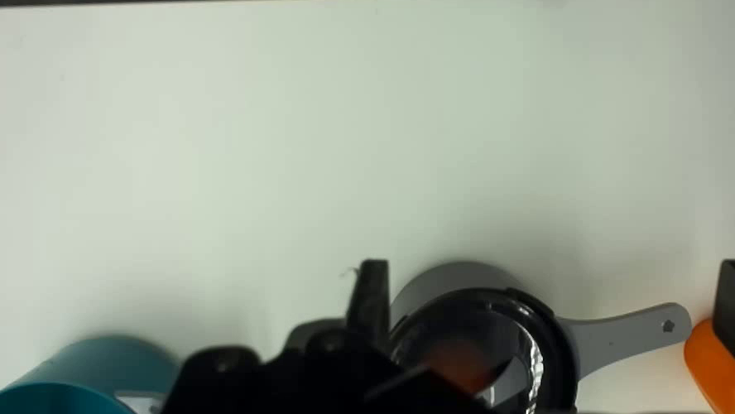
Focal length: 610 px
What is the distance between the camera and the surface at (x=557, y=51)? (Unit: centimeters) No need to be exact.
Approximately 39 cm
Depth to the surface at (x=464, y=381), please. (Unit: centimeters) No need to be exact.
Approximately 35 cm
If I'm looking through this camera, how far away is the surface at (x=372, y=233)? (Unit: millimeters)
Approximately 416 mm
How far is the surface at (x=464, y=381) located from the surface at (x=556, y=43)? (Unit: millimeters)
Approximately 225 mm
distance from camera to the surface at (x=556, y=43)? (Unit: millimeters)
Approximately 391 mm
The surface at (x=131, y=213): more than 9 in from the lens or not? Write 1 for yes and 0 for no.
1
